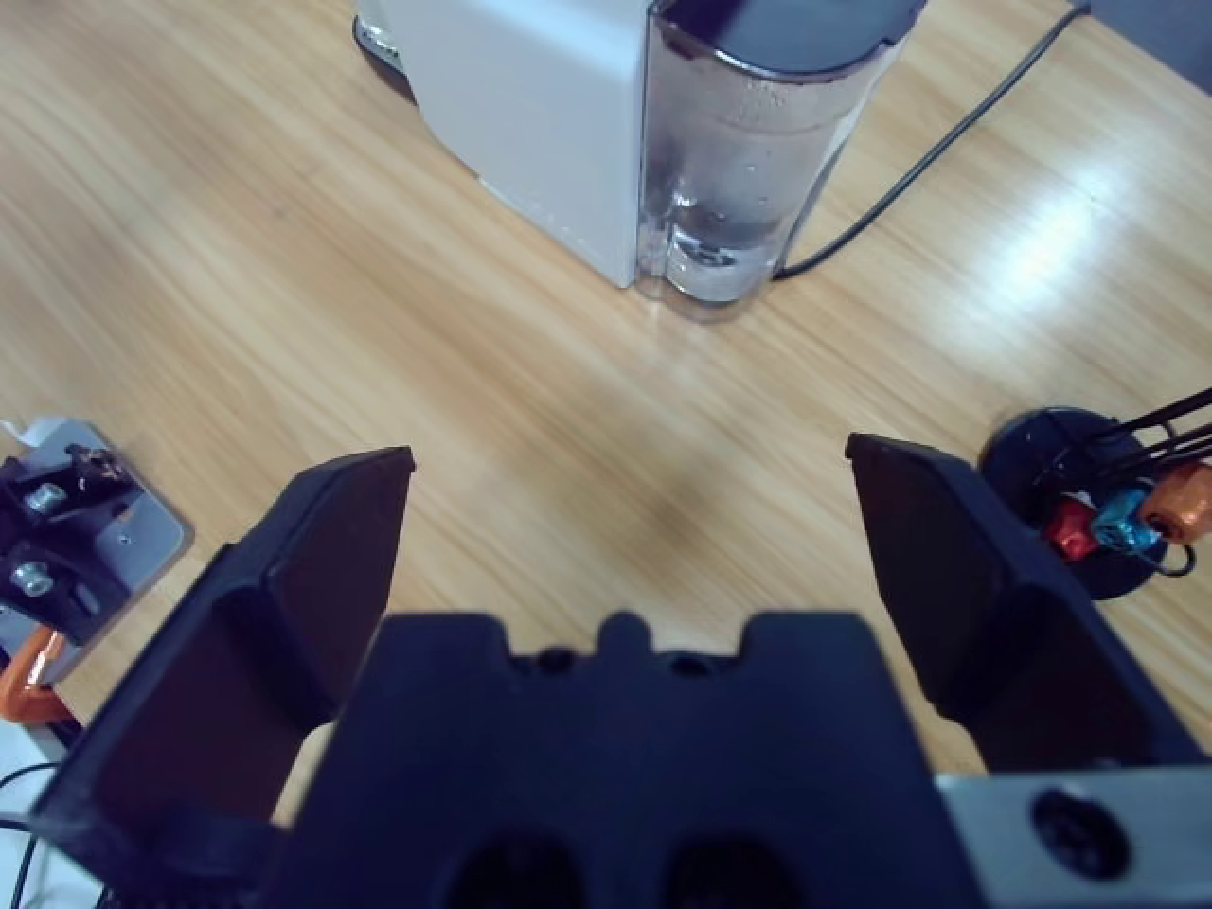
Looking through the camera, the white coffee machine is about 23.2 centimetres away.
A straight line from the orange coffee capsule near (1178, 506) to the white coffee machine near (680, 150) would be 24.9 centimetres long.
